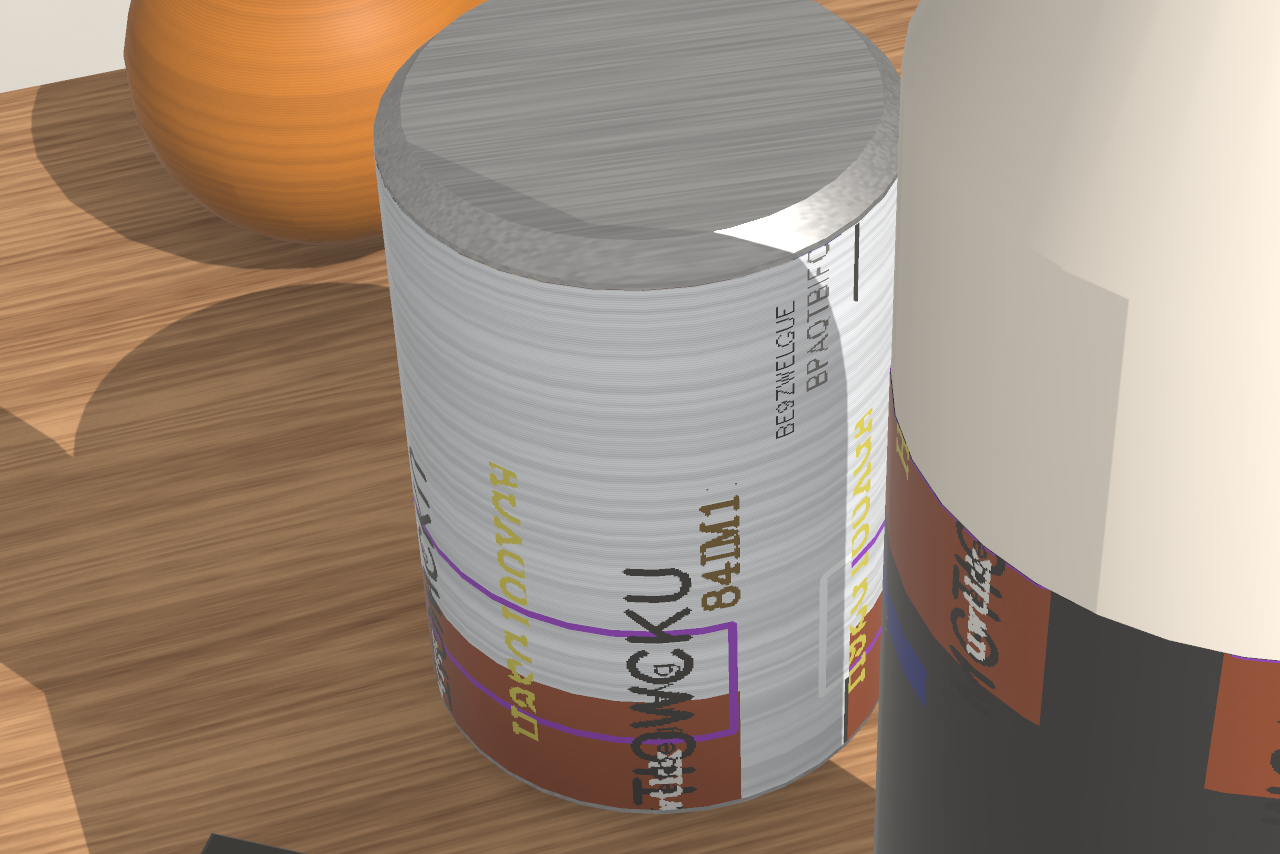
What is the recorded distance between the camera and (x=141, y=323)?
526mm

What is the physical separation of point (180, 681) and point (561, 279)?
130mm

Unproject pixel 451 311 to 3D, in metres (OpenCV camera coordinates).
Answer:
(-0.025, -0.015, 0.376)

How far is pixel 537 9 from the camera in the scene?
401 mm

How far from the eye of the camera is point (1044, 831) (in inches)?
10.73

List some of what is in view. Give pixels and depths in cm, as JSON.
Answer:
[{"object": "can", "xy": [647, 384], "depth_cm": 37.0}]

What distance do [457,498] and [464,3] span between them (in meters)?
0.14

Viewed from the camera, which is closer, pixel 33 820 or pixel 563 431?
pixel 563 431

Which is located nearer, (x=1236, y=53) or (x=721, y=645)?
(x=1236, y=53)

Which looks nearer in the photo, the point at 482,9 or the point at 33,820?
the point at 482,9

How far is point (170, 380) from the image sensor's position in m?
0.51

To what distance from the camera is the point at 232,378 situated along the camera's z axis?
513mm

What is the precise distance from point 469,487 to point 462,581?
0.02 metres

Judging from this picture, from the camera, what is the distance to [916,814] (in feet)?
0.96

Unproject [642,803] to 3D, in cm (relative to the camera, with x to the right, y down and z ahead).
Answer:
(0.0, 5.7, 42.5)

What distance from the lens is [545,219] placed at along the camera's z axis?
1.192ft

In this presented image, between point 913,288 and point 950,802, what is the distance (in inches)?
2.29

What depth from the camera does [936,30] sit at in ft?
0.81
